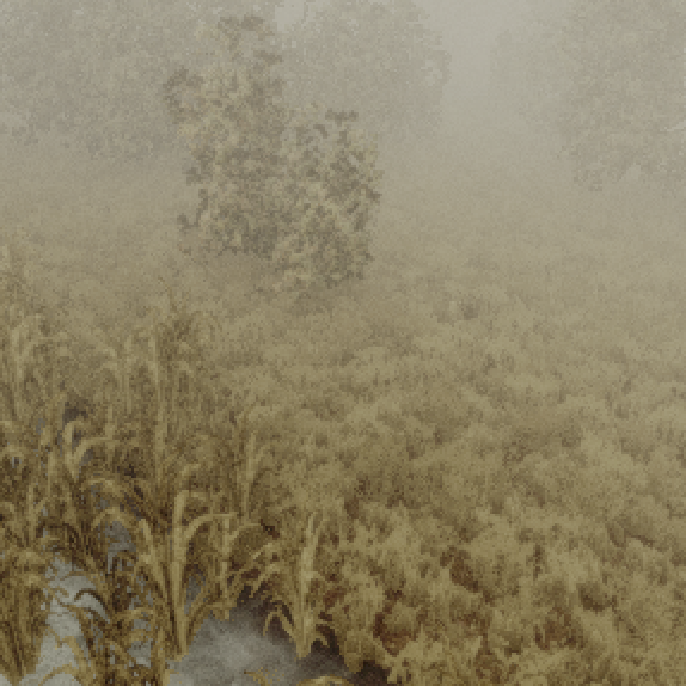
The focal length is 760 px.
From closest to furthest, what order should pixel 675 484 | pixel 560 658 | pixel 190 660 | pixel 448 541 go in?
1. pixel 560 658
2. pixel 190 660
3. pixel 448 541
4. pixel 675 484

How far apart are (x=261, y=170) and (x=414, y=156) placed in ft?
39.0

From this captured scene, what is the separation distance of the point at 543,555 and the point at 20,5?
19549 mm

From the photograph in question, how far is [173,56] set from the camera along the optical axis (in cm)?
1936

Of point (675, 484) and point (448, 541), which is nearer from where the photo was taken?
point (448, 541)

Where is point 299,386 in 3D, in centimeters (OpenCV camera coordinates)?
(-55, 49, 1000)

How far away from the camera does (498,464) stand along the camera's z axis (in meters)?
8.22

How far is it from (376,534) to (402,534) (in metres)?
0.24

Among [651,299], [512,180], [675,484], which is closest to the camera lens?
[675,484]

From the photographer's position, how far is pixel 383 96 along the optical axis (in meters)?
21.7

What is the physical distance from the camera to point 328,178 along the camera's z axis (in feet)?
37.9

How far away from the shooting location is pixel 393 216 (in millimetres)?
16944

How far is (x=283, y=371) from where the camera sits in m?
10.2

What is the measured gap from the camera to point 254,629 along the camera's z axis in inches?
273

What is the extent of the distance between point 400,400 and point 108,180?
41.2 ft

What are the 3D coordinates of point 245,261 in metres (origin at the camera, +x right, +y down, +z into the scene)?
(-1.80, -1.56, 14.00)

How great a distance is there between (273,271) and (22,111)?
13.3m

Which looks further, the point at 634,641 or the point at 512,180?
the point at 512,180

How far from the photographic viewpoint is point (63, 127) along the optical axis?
21681 millimetres

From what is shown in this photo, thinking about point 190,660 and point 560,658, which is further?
point 190,660

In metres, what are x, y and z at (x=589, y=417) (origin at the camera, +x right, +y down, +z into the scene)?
(2.92, 0.81, 9.28)

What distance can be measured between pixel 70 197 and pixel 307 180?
9519 millimetres

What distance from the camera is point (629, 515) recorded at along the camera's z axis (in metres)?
8.03
